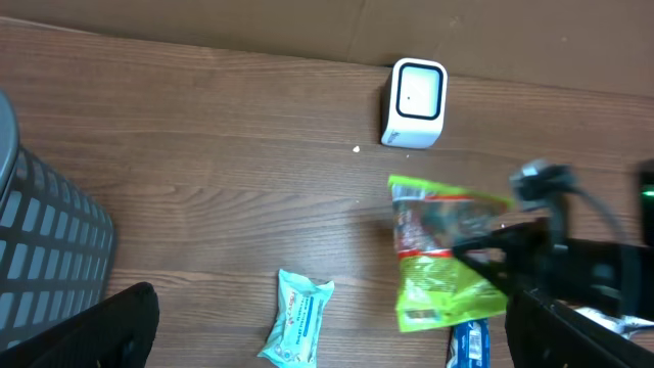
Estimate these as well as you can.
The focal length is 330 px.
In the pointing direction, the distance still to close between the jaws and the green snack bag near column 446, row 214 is 25.1 centimetres.
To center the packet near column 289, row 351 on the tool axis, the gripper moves 4.9 centimetres left and 30.1 centimetres down.
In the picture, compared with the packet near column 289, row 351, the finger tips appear higher.
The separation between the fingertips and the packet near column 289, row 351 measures 37.1 centimetres.
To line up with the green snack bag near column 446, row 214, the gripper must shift right.
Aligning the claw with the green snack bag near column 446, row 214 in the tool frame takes 13.3 centimetres right and 12.2 centimetres down.
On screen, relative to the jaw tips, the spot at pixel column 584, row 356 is lower.
